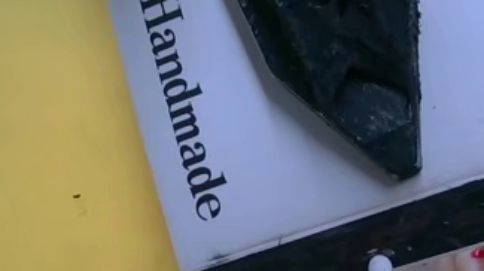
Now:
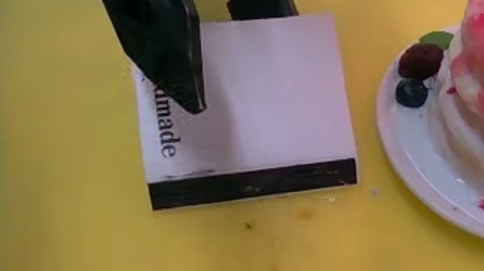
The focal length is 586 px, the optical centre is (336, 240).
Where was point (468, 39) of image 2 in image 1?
out of view
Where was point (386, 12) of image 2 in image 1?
hidden
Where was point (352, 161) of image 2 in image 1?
out of view
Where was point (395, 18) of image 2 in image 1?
hidden
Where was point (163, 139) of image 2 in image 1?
moved
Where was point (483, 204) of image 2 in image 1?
out of view
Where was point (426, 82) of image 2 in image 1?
hidden
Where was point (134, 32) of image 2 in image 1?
moved
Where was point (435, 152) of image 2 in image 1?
out of view
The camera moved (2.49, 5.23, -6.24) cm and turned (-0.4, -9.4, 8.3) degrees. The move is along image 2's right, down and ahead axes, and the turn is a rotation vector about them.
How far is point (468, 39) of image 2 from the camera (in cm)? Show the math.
In image 1: out of view, so can't triangulate
Estimated depth ≈ 20.5 cm
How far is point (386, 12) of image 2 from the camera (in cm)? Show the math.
In image 1: hidden, so can't triangulate
Estimated depth ≈ 29.2 cm
